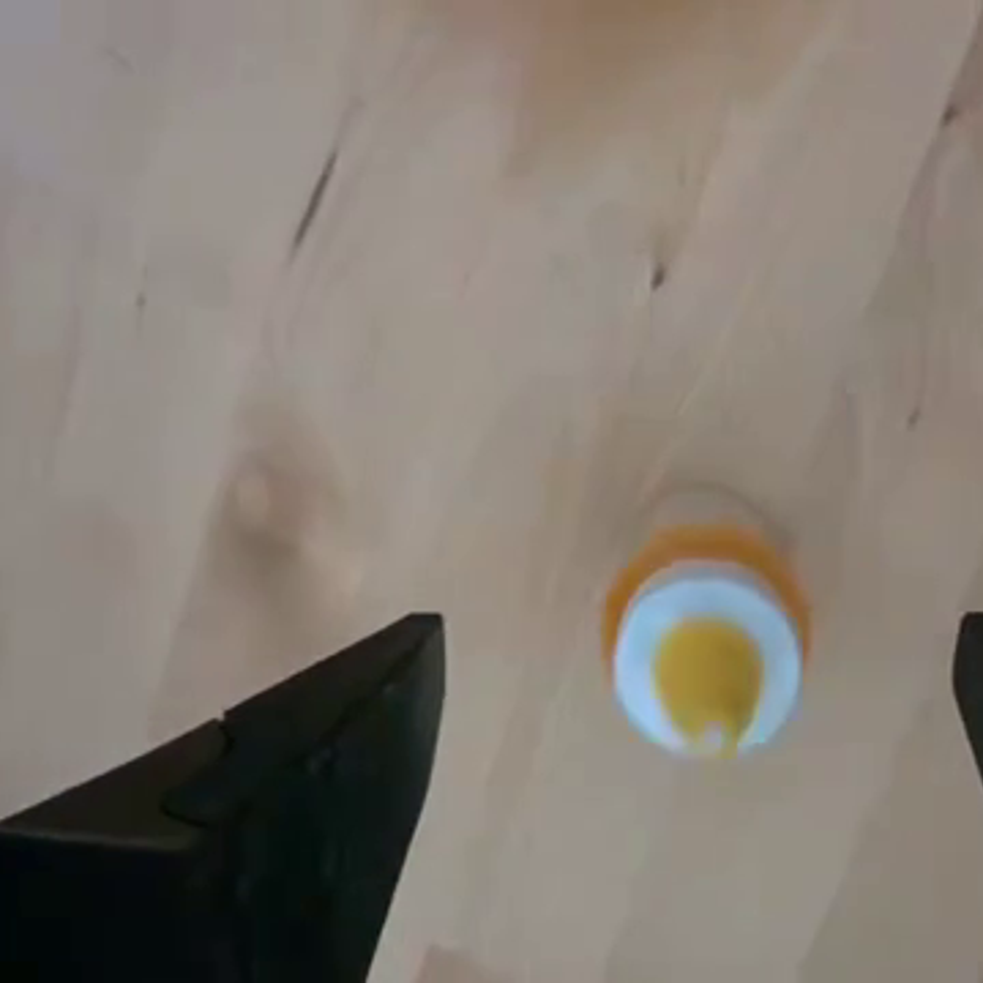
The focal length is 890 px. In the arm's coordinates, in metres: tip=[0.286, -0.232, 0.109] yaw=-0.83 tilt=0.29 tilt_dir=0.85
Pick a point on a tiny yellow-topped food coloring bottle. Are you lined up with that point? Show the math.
Tiny yellow-topped food coloring bottle: pixel (711, 656)
Going straight down, the gripper lands at: (664, 615)
Offset right in the picture ~ 0.007 m
Offset up in the picture ~ -0.006 m
Picture right, in the arm's axes = (cos(yaw), sin(yaw)) = (cos(-0.83), sin(-0.83)) = (0.675, -0.738)
Picture up, in the arm's axes = (-sin(yaw), cos(yaw)) = (0.738, 0.675)
Move = offset right * picture right + offset up * picture up = 0.007 * (0.675, -0.738) + (-0.006) * (0.738, 0.675) = (0.000, -0.009) m
Target = tip + move = (0.286, -0.232) + (0.000, -0.009) = (0.286, -0.241) m
Distance to move = sqrt(0.000**2 + (-0.009)**2) = 0.009 m
Lined up (within 0.02 m)? 0.009 < 0.02, so yes
